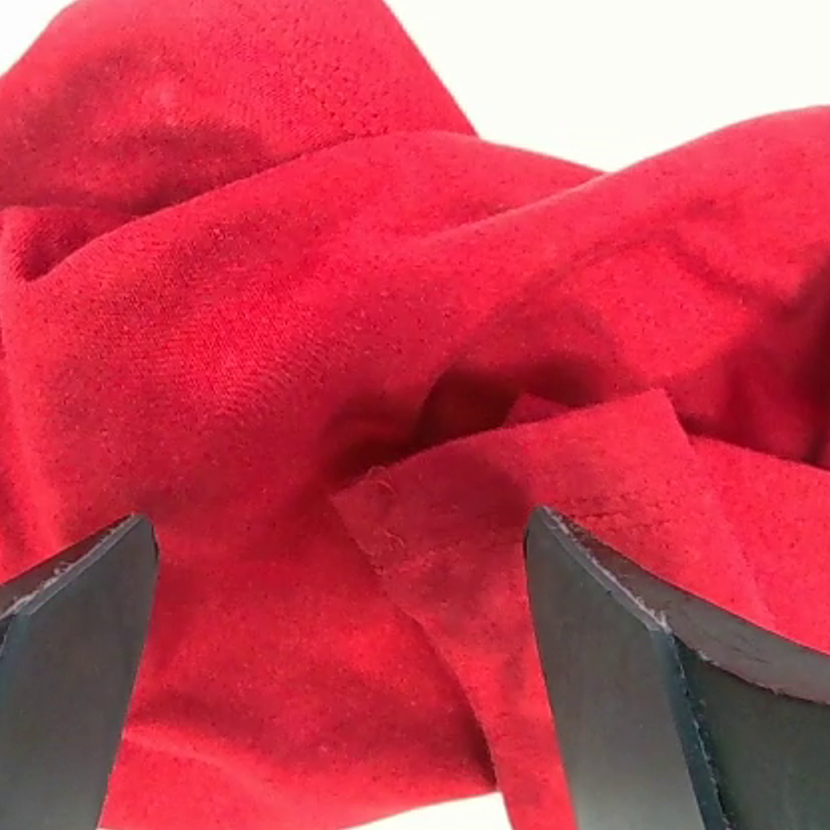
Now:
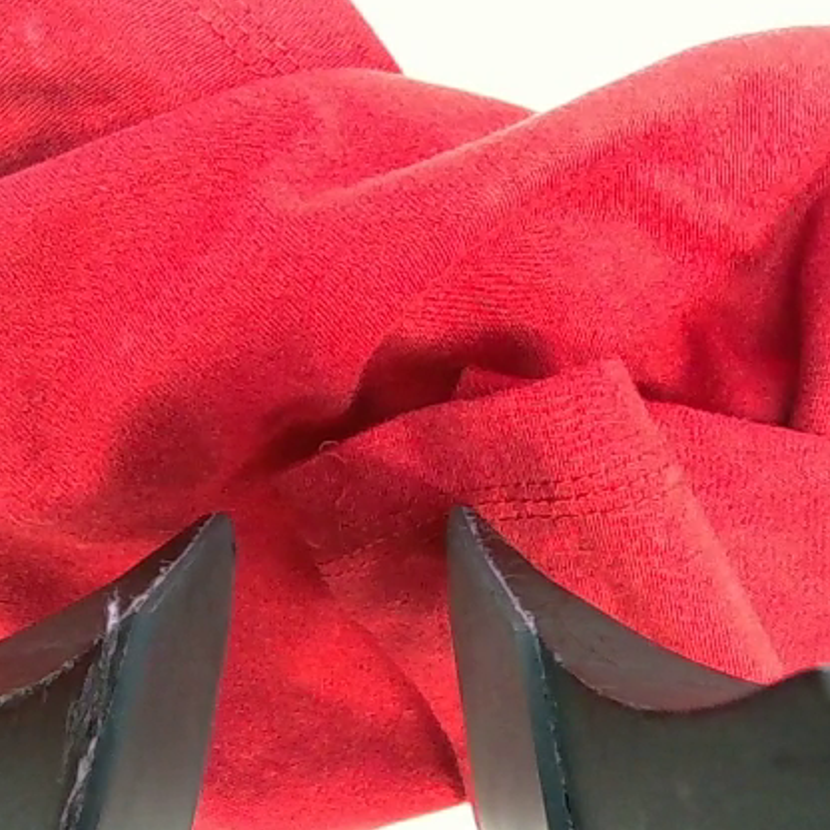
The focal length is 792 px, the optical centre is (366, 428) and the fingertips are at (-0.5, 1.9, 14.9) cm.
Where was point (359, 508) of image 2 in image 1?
[416, 516]
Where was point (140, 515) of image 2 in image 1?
[226, 510]
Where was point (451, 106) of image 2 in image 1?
[519, 167]
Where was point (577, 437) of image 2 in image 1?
[623, 460]
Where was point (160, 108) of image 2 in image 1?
[268, 163]
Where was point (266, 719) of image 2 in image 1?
[322, 700]
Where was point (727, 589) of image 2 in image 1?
[751, 607]
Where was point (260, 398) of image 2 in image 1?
[338, 414]
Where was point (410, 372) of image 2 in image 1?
[470, 396]
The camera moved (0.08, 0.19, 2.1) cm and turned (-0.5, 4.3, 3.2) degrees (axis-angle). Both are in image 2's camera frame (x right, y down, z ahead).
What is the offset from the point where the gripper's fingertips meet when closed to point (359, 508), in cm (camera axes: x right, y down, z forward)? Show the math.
Same point in image 1: (416, 516)
Lens distortion: small
Without the rotation = (416, 516) rotated by (0.5, -4.3, -3.2) degrees = (361, 508)
Parallax in x = 361 - 359 = 2 px, too small to triangulate
Depth by eye ≈ 14.6 cm
Right of the camera = (x - centre x) * depth / focal length = (359 - 366) * 14.6 / 792 = -0.1 cm
Down from the camera = (y - centre y) * depth / focal length = (508 - 428) * 14.6 / 792 = 1.5 cm
Offset = (right, down, depth) - fingertips = (-0.1, 1.5, 14.6) - (-0.5, 1.9, 14.9) = (0.4, -0.4, -0.3) cm
If I closed now, would that point be between the fingertips? yes
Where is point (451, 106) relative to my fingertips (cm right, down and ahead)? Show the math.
Same point in image 1: (519, 167)
Lens distortion: small
Without the rotation = (519, 167) rotated by (0.5, -4.3, -3.2) degrees = (444, 156)
Parallax in y = 156 - 106 = 50 px
Pixels from centre = 156 - 428 = -272 px
Depth = (focal length * move down - pixels from centre * move ahead) / parallax = (792 * 0.19 - (-272) * 2.1) / 50 = (150.48 - (-571.2)) / 50 = 721.68 / 50 = 14.4 cm
Right of the camera = (x - centre x) * depth / focal length = (451 - 366) * 14.4 / 792 = 1.5 cm
Down from the camera = (y - centre y) * depth / focal length = (106 - 428) * 14.4 / 792 = -5.9 cm
Offset = (right, down, depth) - fingertips = (1.5, -5.9, 14.4) - (-0.5, 1.9, 14.9) = (2.0, -7.8, -0.5) cm
If I closed now, would that point be between the fingertips? no
